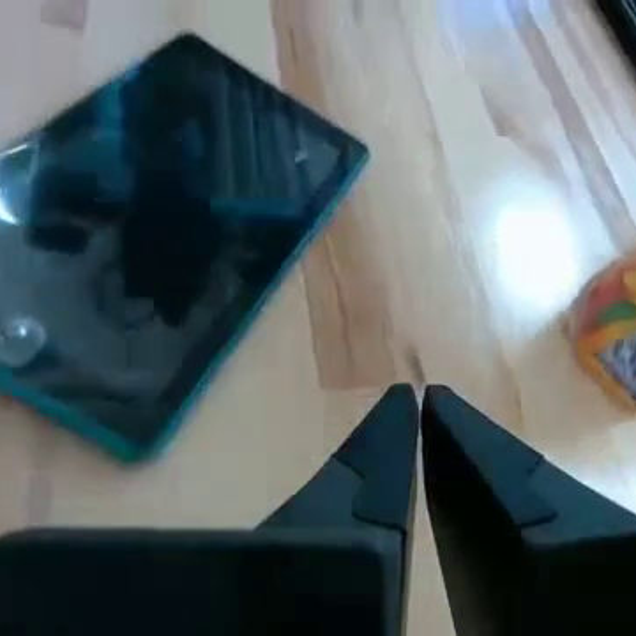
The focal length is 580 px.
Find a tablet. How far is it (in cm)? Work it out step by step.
Position in the image: (80, 272)
Edge pixels: (2, 151), (246, 325)
Apparent span = √((246 - 2)² + (325 - 151)²) = 300 px
Real span ≈ 11.2 cm
Depth = focal length × real span / apparent span = 580 × 11.2 / 300 = 21.7 cm
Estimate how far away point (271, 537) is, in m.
0.04
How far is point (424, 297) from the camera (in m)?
0.27
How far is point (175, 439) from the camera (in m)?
0.19
